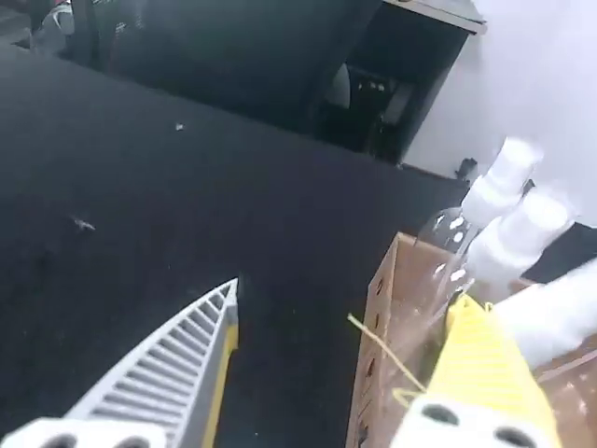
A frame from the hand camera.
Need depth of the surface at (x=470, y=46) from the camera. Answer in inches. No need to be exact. 57 in
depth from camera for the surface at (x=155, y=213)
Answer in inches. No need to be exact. 13 in
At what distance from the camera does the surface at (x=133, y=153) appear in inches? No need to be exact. 15 in
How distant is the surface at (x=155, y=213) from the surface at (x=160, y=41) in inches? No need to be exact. 16 in
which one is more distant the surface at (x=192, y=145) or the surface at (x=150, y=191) the surface at (x=192, y=145)
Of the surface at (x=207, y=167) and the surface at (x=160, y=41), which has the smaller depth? the surface at (x=207, y=167)
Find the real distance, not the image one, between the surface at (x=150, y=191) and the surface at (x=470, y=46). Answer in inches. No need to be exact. 56 in
